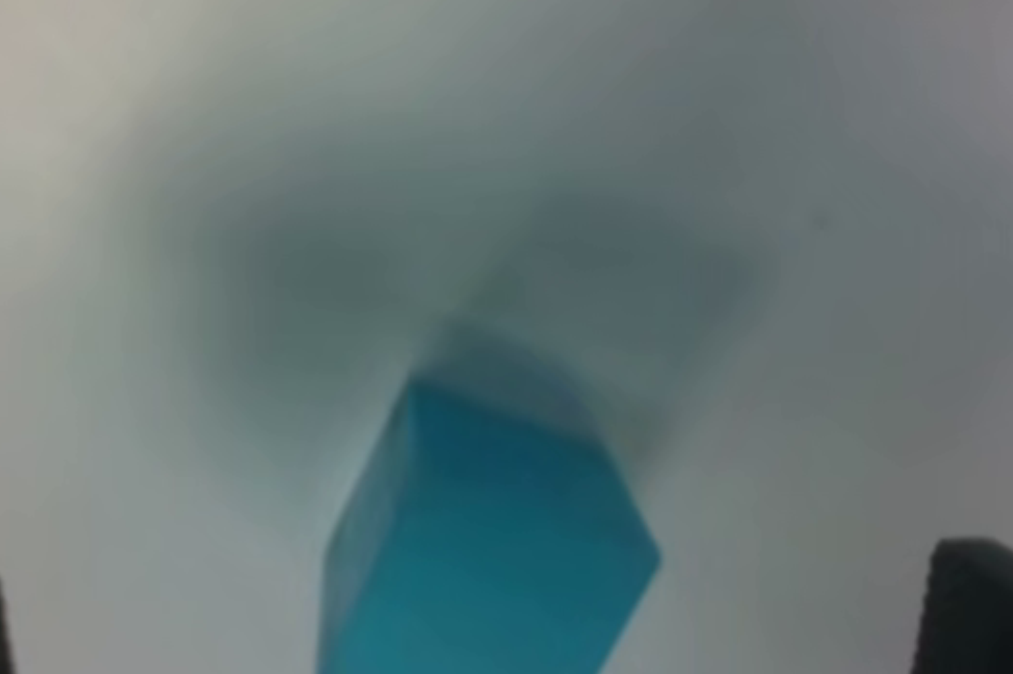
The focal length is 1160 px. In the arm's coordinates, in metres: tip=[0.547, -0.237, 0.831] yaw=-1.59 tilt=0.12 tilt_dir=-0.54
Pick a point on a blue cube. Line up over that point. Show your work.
Blue cube: pixel (492, 564)
Where the gripper would land: (416, 453)
Gap right in the image: about 0.009 m
Gap up in the image: about -0.014 m
Image right, in the arm's axes = (cos(yaw), sin(yaw)) = (cos(-1.59), sin(-1.59)) = (-0.019, -1.000)
Image up, in the arm's axes = (-sin(yaw), cos(yaw)) = (1.000, -0.019)
Move = gap right * image right + gap up * image up = 0.009 * (-0.019, -1.000) + (-0.014) * (1.000, -0.019) = (-0.014, -0.009) m
New position = tip + move = (0.547, -0.237) + (-0.014, -0.009) = (0.533, -0.246) m
Length of the move = sqrt((-0.014)^2 + (-0.009)^2) = 0.017 m
Lined up before moving (within 0.02 m)? 0.017 < 0.02, so yes
